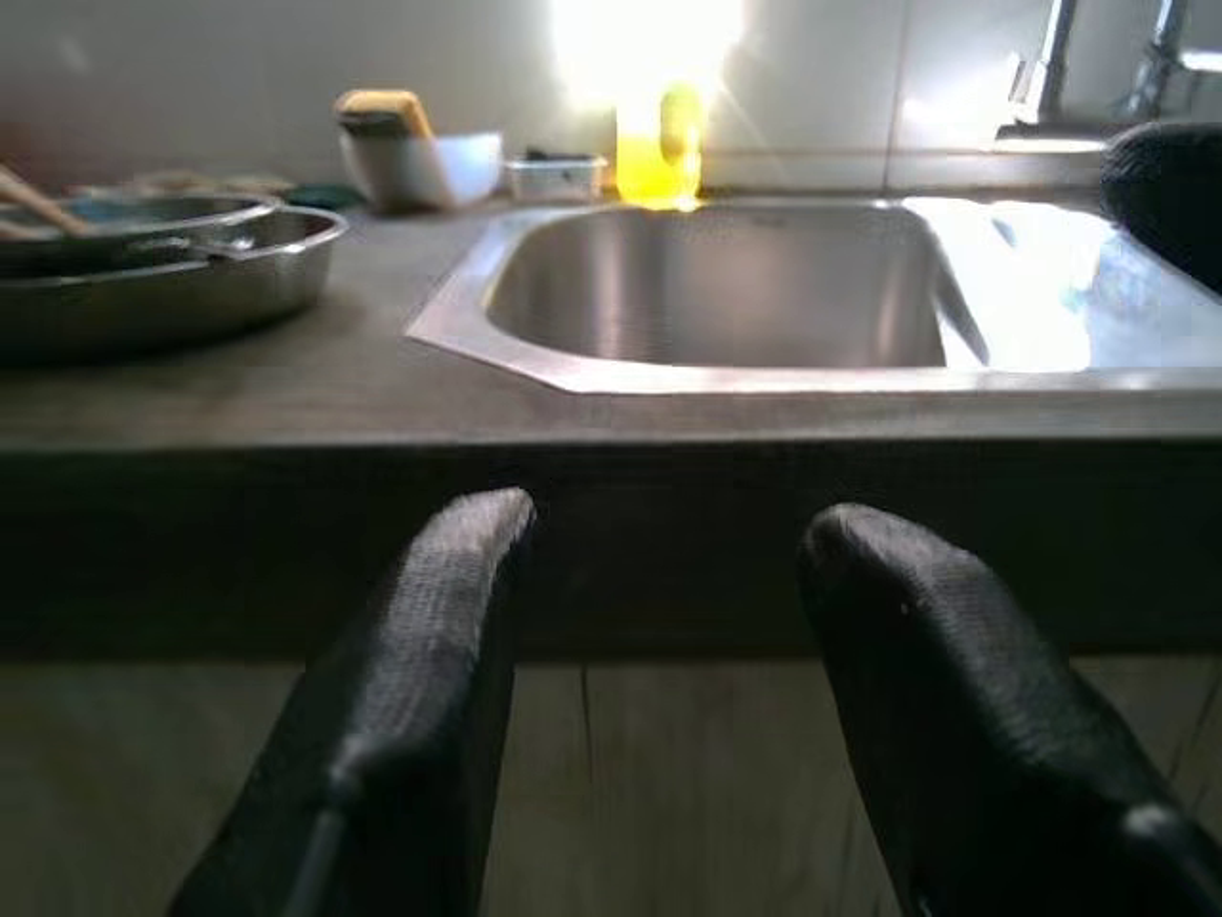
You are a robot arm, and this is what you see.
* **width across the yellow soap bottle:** 69mm
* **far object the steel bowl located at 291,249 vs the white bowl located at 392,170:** the white bowl
